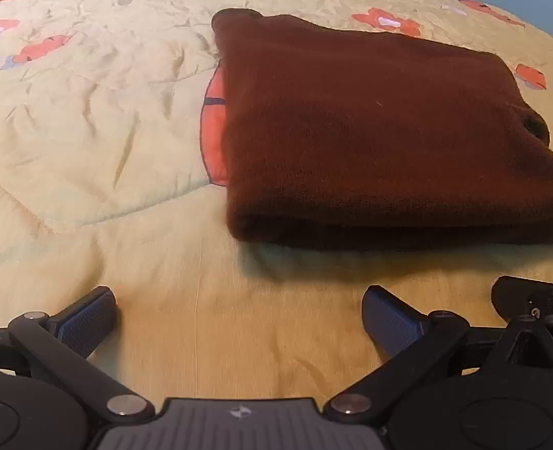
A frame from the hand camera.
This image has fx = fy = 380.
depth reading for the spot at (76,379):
66 mm
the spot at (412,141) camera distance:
176 mm
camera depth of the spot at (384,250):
172 mm
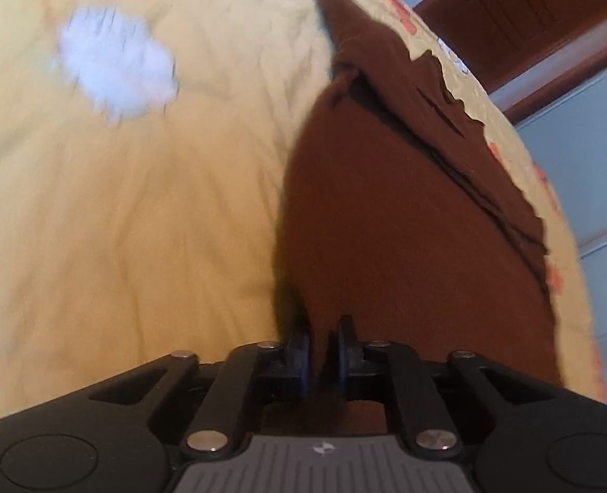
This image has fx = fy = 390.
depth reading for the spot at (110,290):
108 mm
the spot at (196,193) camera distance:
144 mm
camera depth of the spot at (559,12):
1931 mm
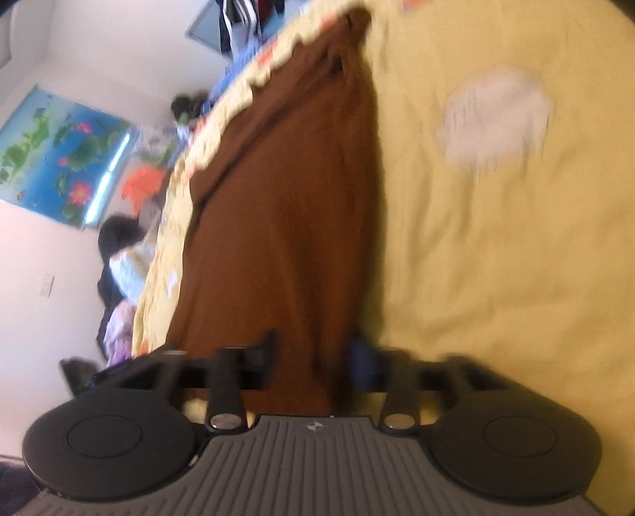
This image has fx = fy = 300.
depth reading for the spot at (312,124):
273 mm
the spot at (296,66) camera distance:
369 mm
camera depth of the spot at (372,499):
37 mm
